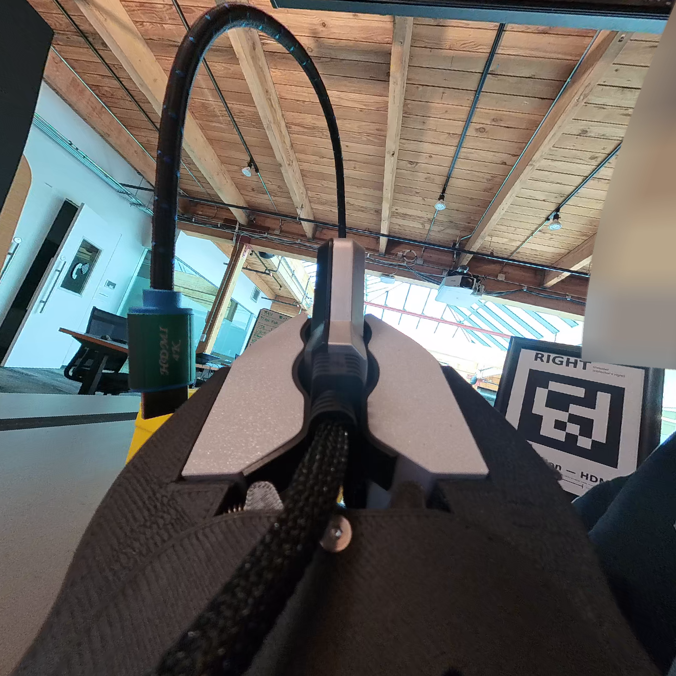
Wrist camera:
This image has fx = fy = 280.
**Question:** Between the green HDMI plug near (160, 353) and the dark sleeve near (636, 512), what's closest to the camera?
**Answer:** green HDMI plug

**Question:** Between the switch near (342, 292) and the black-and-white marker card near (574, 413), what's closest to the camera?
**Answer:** switch

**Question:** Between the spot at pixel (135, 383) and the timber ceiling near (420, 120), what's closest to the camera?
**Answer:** spot at pixel (135, 383)

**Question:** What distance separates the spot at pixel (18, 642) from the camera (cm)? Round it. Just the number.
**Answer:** 15

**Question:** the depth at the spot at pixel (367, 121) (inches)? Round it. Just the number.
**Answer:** 110

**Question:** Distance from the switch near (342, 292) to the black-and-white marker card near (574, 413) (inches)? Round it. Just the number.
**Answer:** 26

